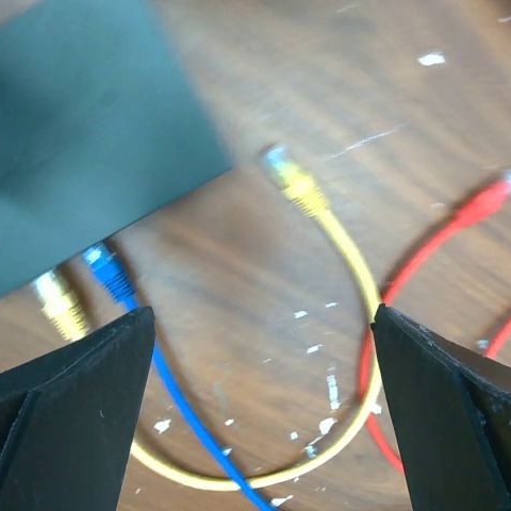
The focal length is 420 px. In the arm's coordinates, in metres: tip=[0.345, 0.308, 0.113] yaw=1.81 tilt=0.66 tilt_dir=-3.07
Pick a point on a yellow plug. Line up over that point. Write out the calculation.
Yellow plug: pixel (62, 309)
Where the gripper would land: (243, 255)
Gap right in the picture ≈ -0.096 m
Gap up in the picture ≈ -0.022 m
Picture right, in the arm's axes = (cos(yaw), sin(yaw)) = (cos(1.81), sin(1.81)) = (-0.237, 0.972)
Picture up, in the arm's axes = (-sin(yaw), cos(yaw)) = (-0.972, -0.237)
Move = gap right × picture right + gap up × picture up = -0.096 × (-0.237, 0.972) + (-0.022) × (-0.972, -0.237) = (0.044, -0.088) m
Goal = tip + move = (0.345, 0.308) + (0.044, -0.088) = (0.389, 0.220) m
Distance to move = √(0.044² + (-0.088)²) = 0.098 m
Lined up before moving (within 0.02 m)? 0.098 ≥ 0.02, so no
